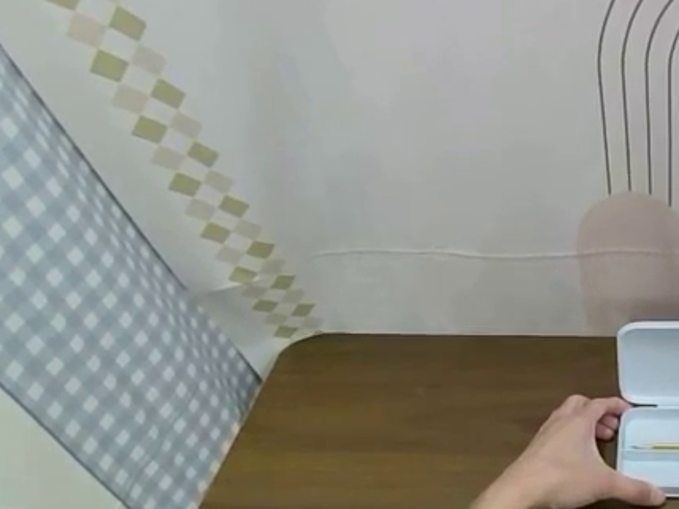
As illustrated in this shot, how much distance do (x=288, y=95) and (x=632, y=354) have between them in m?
0.336

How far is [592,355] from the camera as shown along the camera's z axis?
711 millimetres

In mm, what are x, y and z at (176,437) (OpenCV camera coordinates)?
(-126, 164, 663)

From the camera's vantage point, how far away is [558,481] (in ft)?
1.665

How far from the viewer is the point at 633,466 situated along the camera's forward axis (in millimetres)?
562

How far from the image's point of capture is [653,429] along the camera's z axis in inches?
22.85

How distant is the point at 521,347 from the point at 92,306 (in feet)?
1.203

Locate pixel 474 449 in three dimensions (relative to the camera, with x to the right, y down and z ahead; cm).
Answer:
(10.9, 18.6, 64.4)

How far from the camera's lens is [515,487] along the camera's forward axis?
506 millimetres

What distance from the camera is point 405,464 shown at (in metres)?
0.649

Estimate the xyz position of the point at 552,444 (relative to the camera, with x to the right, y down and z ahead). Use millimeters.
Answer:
(150, 153, 534)

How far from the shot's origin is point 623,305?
2.179 ft

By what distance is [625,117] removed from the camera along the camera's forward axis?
54.2 cm

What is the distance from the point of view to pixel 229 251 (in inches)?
27.98

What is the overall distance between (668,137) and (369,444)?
1.264 feet
